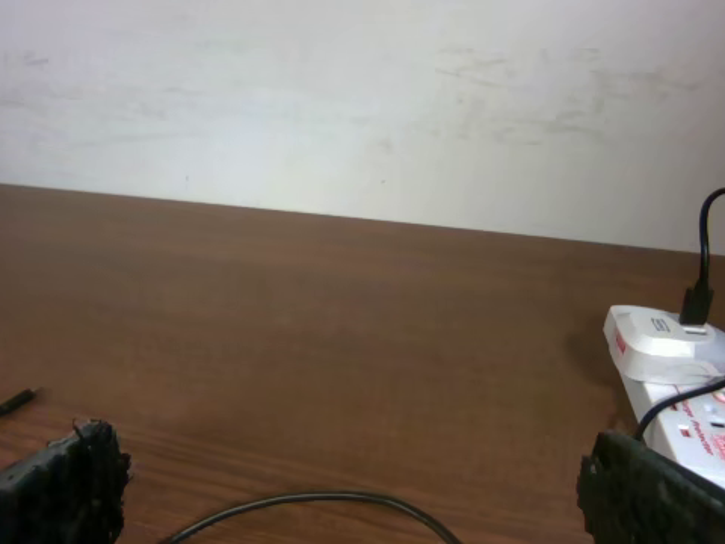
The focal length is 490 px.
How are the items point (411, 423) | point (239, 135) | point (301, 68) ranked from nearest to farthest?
point (411, 423) → point (301, 68) → point (239, 135)

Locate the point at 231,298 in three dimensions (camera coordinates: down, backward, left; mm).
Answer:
(25, -467, 125)

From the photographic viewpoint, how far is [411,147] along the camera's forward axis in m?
0.587

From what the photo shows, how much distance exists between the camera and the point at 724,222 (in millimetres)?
563

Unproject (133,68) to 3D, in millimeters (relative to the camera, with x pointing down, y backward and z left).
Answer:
(-253, -602, 284)

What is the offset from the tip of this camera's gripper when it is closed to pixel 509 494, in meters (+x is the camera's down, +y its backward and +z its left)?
(0.097, -0.194, -0.088)

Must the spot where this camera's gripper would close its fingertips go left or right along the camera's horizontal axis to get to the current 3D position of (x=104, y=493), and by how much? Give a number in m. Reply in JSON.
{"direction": "left", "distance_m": 0.046}

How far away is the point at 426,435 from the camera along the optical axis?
1.069ft

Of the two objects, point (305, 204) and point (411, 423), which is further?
point (305, 204)

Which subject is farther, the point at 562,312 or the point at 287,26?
the point at 287,26

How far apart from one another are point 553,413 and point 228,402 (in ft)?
0.756

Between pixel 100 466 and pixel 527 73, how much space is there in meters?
0.553

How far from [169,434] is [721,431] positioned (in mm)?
347

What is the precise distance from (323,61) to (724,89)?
16.66 inches

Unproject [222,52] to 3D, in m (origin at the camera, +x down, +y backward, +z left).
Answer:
(-0.260, -0.575, 0.165)

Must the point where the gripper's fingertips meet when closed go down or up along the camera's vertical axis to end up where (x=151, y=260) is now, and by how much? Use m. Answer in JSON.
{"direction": "up", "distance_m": 0.047}

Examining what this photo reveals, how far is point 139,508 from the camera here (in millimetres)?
272

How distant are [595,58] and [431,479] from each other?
17.91 inches

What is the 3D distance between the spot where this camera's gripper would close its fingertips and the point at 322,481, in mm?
218

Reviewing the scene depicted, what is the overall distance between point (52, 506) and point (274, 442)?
0.254 meters

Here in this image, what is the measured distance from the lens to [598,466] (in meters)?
0.092

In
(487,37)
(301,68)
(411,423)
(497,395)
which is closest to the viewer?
(411,423)

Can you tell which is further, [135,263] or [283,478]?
[135,263]

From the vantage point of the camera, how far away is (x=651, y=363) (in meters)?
0.336

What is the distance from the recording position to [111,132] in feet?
2.121

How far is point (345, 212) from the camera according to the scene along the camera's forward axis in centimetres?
64.4

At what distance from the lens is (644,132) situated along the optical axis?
533mm
